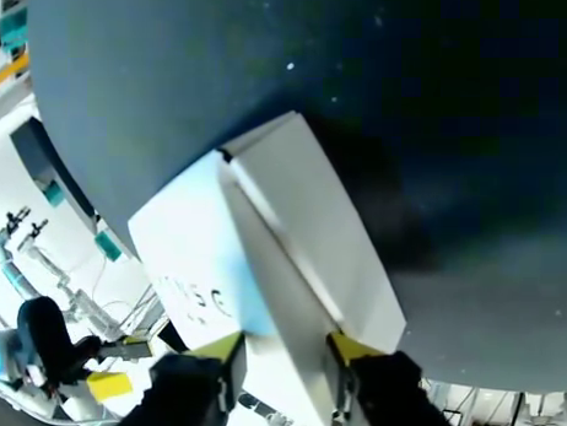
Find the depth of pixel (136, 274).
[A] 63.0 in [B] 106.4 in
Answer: B
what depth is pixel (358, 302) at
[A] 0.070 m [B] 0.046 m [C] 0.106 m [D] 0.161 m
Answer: C
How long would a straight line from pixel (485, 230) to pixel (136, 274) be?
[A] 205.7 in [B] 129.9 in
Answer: B
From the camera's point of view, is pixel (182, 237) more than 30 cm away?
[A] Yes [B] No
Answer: B
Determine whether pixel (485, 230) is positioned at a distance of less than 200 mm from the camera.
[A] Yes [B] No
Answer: A
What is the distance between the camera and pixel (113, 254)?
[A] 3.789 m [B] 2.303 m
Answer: B
